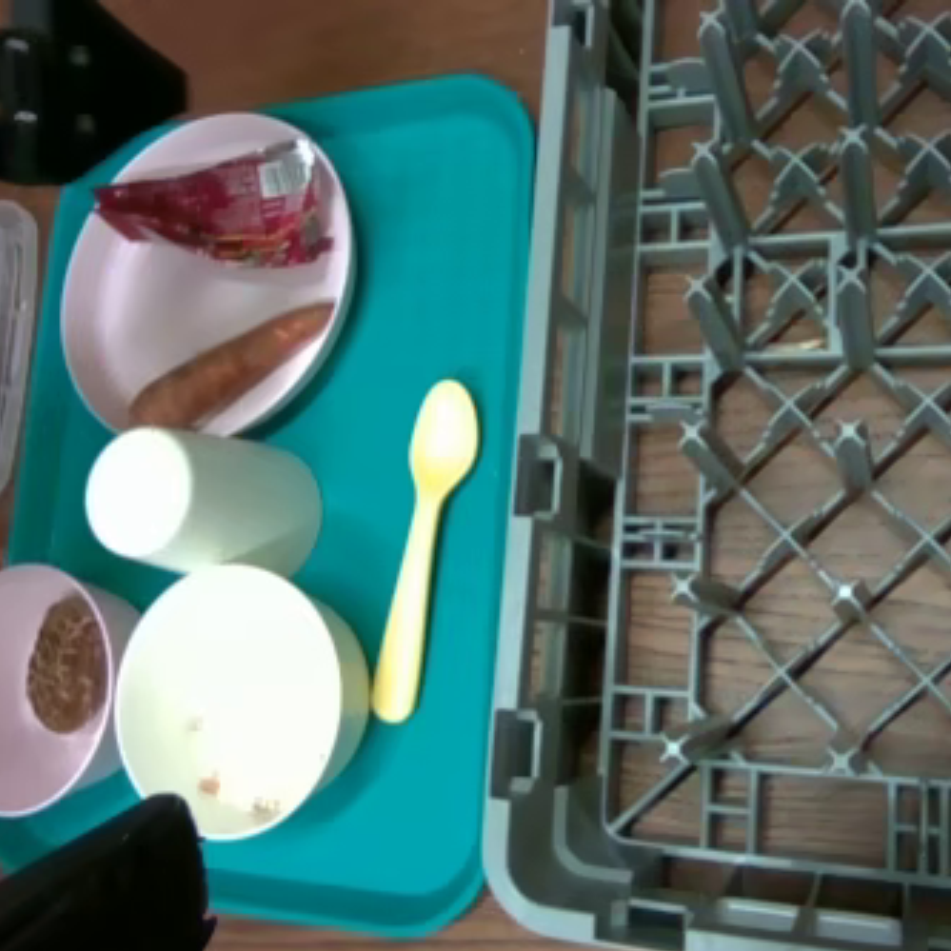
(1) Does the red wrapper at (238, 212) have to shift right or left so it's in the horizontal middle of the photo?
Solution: Right.
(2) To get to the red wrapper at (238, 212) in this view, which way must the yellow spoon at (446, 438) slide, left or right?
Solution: Left.
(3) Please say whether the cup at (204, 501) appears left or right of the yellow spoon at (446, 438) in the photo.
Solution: Left.
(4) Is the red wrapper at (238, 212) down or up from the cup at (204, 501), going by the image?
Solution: Up.
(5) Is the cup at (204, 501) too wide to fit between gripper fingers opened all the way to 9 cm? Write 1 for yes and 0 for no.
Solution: 0
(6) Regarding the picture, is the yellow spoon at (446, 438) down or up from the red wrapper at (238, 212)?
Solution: Down.
